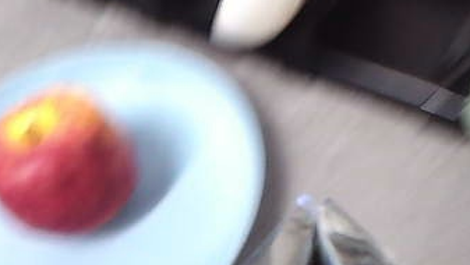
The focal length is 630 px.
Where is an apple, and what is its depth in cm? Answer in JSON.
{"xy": [55, 159], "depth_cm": 30.0}
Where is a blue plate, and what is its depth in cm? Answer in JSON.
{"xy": [159, 241], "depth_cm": 33.9}
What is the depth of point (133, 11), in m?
0.444
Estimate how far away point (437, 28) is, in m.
0.418
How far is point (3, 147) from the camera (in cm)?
30.4
